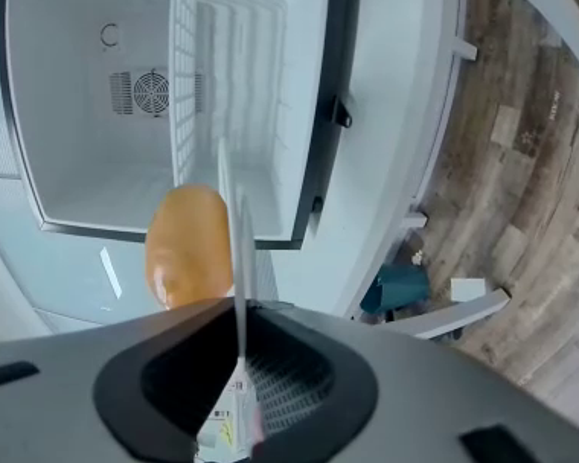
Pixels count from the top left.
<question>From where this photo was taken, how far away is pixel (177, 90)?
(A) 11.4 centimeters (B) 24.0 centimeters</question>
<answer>B</answer>
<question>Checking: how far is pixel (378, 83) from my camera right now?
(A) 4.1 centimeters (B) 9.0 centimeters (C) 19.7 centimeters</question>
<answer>C</answer>
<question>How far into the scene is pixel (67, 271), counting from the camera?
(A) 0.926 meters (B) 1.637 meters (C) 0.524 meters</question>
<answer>A</answer>
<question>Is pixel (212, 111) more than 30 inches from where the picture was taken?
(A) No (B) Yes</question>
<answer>A</answer>
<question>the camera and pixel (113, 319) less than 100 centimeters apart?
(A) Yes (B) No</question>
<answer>B</answer>
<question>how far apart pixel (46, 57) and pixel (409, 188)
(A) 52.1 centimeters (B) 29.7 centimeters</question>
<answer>A</answer>
